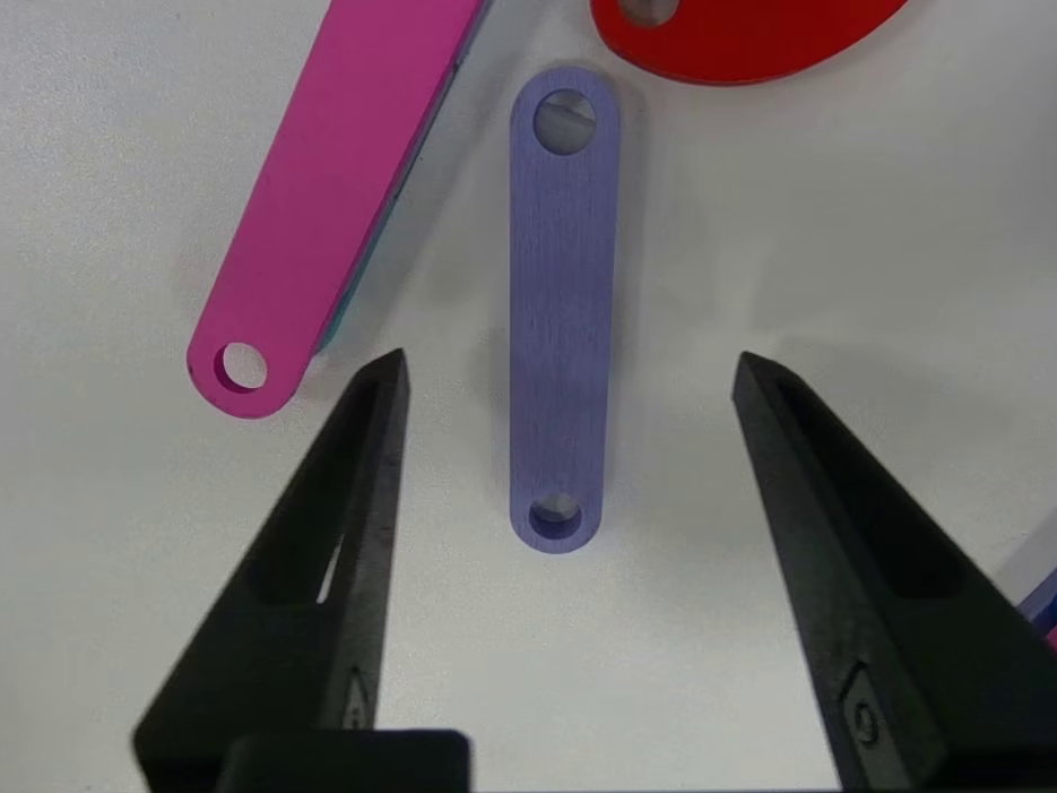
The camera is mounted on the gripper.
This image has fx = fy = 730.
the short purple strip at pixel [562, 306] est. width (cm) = 1.9
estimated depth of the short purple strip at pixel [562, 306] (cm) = 13.0
